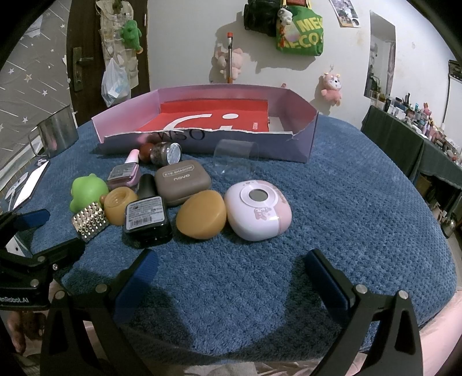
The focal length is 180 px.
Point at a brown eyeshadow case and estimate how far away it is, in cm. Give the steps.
Position in the image: (181, 180)
Edges: (157, 193), (204, 168)
Size in pixels = √((204 − 157)² + (193 − 168)²) = 53 px
Physical size ≈ 4.7 cm
Depth = focal length × physical size ÷ size in pixels = 180 × 4.7 ÷ 53 = 16.0 cm
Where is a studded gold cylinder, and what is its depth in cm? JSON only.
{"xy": [88, 221], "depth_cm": 11.3}
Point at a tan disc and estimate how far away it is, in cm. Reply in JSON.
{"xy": [201, 215], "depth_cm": 11.4}
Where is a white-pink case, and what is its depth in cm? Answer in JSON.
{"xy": [256, 212], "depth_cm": 11.4}
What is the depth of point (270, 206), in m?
0.117
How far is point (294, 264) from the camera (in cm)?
10.9
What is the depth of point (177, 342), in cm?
7.1
